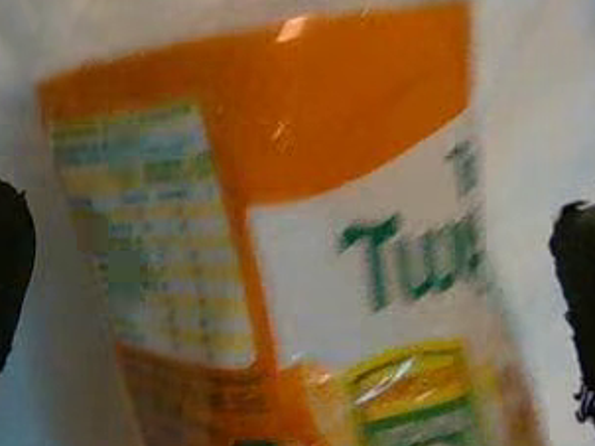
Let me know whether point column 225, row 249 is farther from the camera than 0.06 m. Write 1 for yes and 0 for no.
1

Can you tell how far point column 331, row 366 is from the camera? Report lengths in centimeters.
9.4 cm

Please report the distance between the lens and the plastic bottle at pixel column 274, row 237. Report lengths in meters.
0.089 m

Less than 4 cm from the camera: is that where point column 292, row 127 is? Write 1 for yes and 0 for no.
0

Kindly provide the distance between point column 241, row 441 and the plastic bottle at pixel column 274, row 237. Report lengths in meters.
0.025 m

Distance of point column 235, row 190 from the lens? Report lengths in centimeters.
8.8 cm

